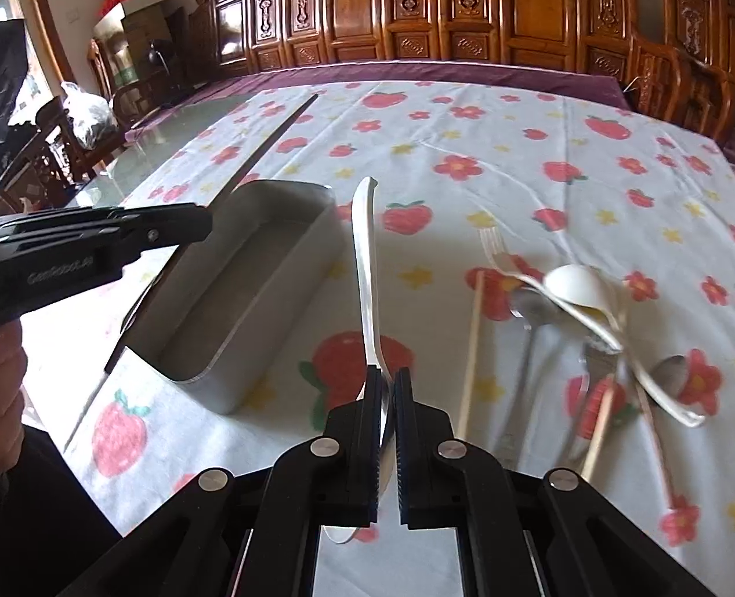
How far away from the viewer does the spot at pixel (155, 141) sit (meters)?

approximately 0.723 m

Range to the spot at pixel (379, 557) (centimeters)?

approximately 16.7 cm

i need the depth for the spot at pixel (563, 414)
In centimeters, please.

approximately 19.8 cm

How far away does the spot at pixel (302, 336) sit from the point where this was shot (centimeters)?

approximately 27.6 cm

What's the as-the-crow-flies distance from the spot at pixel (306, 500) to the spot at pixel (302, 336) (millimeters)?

approximately 216 mm

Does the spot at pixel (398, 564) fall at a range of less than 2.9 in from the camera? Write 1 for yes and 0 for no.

0

